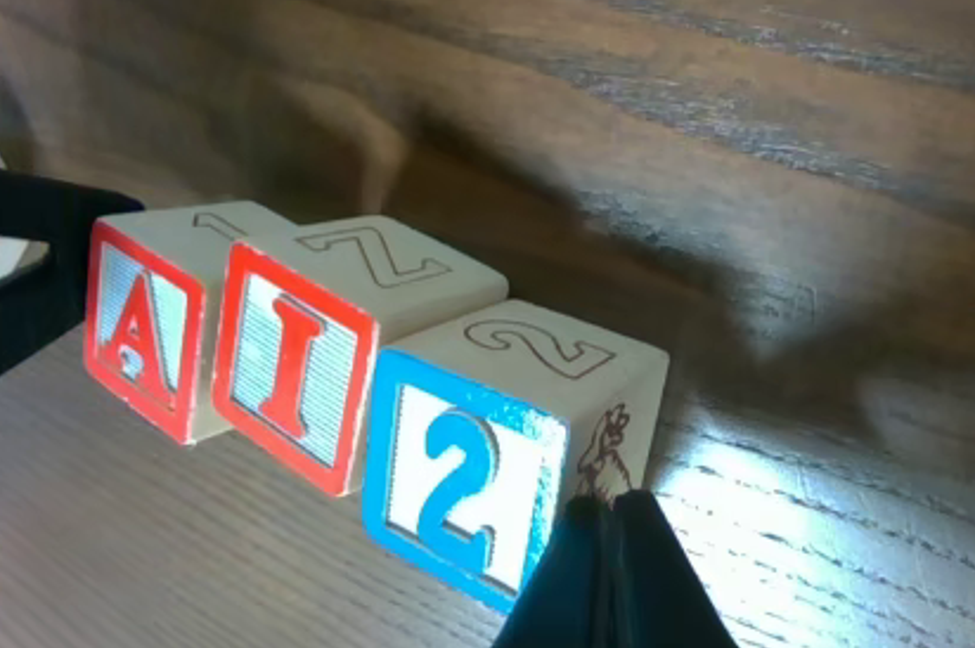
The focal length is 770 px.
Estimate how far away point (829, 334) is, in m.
0.102
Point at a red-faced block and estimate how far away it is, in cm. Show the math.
Pixel: (164, 247)
Edges: (135, 409), (199, 206)
Apparent size = √((199 − 135)² + (409 − 206)²) = 213 px
Real size ≈ 3.6 cm
Depth = focal length × real size / apparent size = 770 × 3.6 / 213 = 13.0 cm
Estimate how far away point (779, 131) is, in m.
0.101
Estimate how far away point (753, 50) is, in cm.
10.0
